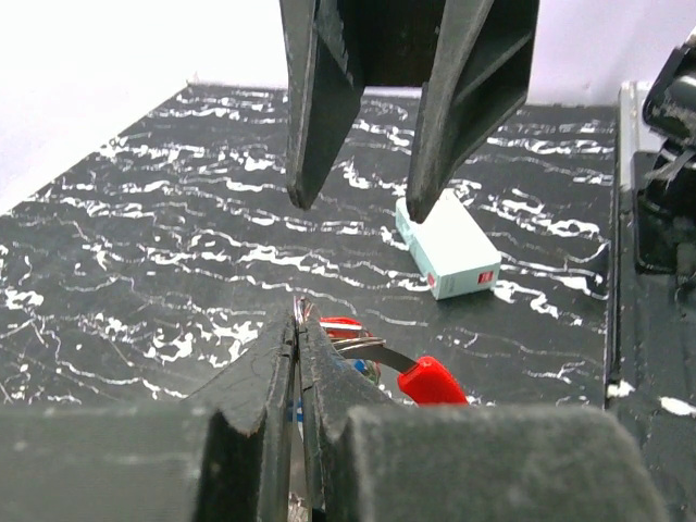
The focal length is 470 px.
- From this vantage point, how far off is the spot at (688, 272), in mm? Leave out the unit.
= 406
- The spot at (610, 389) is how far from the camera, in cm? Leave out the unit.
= 34.6
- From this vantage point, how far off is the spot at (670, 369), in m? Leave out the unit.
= 0.355
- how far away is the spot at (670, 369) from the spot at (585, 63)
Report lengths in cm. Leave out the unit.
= 48.8
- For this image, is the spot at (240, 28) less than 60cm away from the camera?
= nope
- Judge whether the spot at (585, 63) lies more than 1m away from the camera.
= nope
